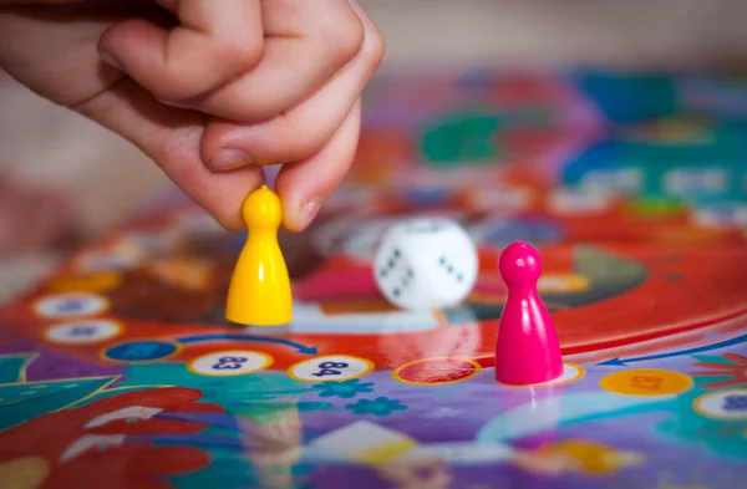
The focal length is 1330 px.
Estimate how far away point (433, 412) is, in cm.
20.3
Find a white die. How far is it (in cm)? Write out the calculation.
Position in the image: (426, 264)
Edge pixels: (374, 269), (477, 259)
Size in pixels = √((477 - 374)² + (269 - 259)²) = 103 px
Real size ≈ 1.9 cm
Depth = focal length · real size / size in pixels = 1330 · 1.9 / 103 = 24.5 cm
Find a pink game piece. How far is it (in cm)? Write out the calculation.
Position in the image: (524, 324)
Edge pixels: (518, 242), (529, 383)
Size in pixels = √((529 - 518)² + (383 - 242)²) = 141 px
Real size ≈ 2.3 cm
Depth = focal length · real size / size in pixels = 1330 · 2.3 / 141 = 21.7 cm
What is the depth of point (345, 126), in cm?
23.2
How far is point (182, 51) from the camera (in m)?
0.21
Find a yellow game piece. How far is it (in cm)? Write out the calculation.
Position in the image: (260, 266)
Edge pixels: (258, 325), (264, 186)
Size in pixels = √((264 - 258)² + (325 - 186)²) = 139 px
Real size ≈ 2.5 cm
Depth = focal length · real size / size in pixels = 1330 · 2.5 / 139 = 23.9 cm
